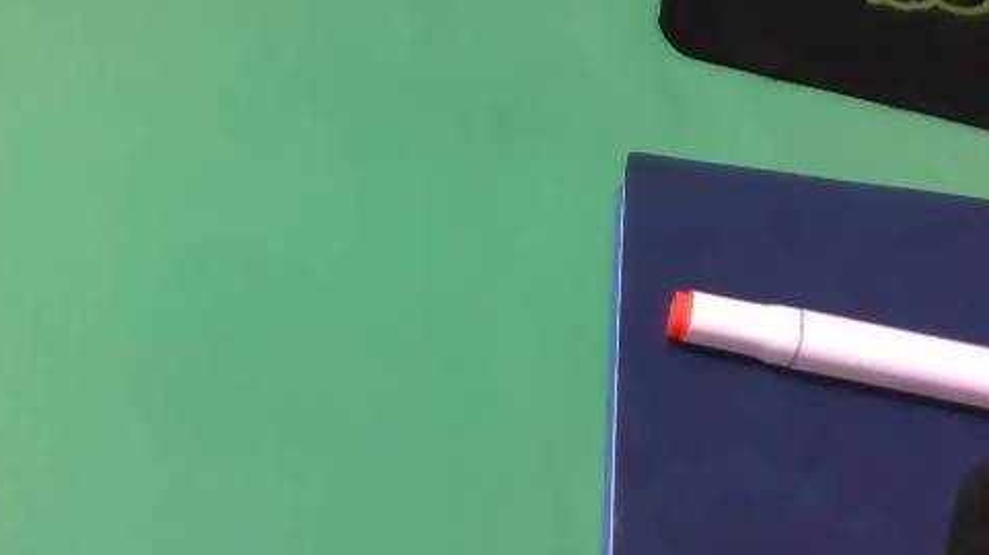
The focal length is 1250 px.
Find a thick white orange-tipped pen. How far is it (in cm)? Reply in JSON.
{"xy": [798, 340], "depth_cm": 37.7}
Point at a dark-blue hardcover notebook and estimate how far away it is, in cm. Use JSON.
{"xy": [780, 510], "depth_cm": 36.3}
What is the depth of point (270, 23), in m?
0.467
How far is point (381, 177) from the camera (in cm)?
43.1
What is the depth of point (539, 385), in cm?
39.1
